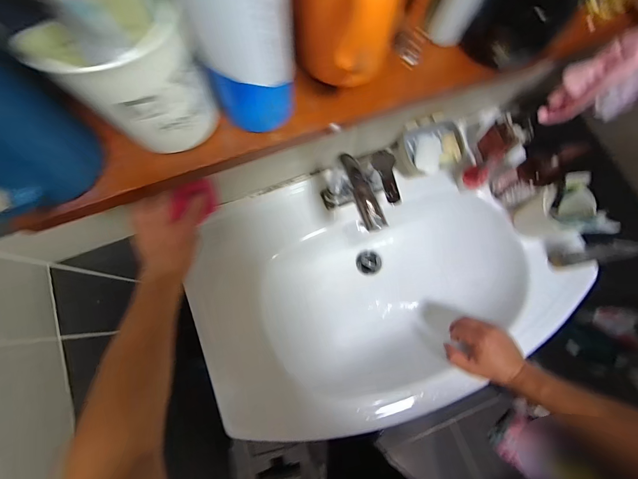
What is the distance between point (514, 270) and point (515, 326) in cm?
11.1

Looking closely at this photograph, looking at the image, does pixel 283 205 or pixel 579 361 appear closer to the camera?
pixel 283 205

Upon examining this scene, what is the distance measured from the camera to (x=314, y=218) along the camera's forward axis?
627 mm

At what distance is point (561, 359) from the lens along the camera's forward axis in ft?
2.794

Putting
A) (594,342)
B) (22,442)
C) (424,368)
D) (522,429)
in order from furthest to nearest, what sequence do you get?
1. (522,429)
2. (594,342)
3. (424,368)
4. (22,442)

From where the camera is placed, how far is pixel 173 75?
169mm

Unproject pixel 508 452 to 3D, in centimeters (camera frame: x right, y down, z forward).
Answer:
(83.8, 94.2, 124.7)

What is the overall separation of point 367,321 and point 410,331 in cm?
10.0

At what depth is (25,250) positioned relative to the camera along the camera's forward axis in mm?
497

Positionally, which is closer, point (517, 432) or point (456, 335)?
point (456, 335)

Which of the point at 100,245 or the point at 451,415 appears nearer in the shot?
the point at 100,245

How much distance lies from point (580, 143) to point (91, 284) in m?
1.187

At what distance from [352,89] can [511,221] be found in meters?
0.501

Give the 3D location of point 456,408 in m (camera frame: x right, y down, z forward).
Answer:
(0.638, 0.779, 1.306)

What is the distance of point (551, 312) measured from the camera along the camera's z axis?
21.34 inches

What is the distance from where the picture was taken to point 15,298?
0.461 meters

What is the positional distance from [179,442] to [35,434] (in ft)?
0.980

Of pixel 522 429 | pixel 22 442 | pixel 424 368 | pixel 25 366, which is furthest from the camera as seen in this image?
pixel 522 429

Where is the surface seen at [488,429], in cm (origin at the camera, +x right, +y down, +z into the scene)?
(77.5, 86.7, 129.3)

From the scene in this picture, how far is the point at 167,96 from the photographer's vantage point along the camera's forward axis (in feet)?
0.576

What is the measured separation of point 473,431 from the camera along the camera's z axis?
1322 mm

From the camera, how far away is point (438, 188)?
0.630 metres

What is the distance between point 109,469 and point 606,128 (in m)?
0.982
